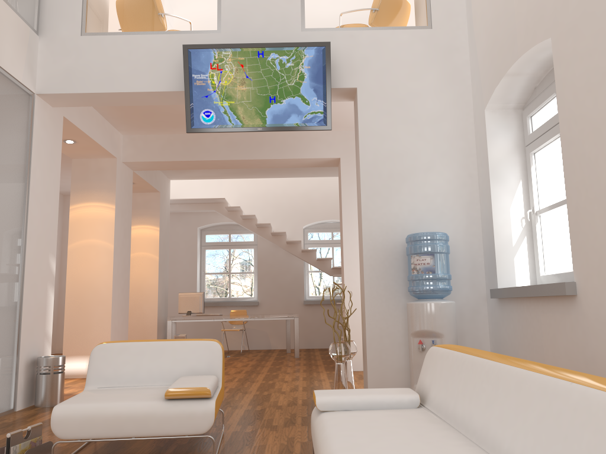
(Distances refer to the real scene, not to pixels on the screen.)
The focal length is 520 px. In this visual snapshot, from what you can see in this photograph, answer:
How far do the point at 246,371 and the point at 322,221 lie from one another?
16.0ft

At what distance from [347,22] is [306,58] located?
70cm

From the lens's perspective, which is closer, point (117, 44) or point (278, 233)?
point (117, 44)

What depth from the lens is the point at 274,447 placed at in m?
3.31

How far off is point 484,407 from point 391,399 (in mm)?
743

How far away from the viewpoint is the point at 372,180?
5.00 m

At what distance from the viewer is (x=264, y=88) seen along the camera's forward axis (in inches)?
196

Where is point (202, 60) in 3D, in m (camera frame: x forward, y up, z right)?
(4.94, 1.57, -0.95)

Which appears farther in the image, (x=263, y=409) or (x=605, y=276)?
(x=263, y=409)

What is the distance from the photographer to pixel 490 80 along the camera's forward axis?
15.2 ft

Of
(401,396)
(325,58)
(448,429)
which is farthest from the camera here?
(325,58)

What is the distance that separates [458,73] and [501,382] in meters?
3.95

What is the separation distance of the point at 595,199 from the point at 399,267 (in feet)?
6.88

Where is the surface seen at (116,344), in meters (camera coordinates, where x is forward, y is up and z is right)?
(3.66, -0.82, -1.30)

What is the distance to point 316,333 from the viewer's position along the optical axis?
11067 millimetres

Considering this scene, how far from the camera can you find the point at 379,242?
193 inches

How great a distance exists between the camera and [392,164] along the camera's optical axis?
5.02 metres

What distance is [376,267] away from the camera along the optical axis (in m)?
4.87

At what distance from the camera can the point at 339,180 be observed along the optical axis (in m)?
7.73

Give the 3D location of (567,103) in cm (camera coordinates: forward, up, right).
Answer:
(330, 77, 166)

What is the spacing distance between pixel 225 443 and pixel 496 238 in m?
2.82

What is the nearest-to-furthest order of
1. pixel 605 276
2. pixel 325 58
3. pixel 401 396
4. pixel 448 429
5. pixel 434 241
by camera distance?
pixel 448 429 < pixel 401 396 < pixel 605 276 < pixel 434 241 < pixel 325 58

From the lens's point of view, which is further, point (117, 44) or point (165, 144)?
point (165, 144)
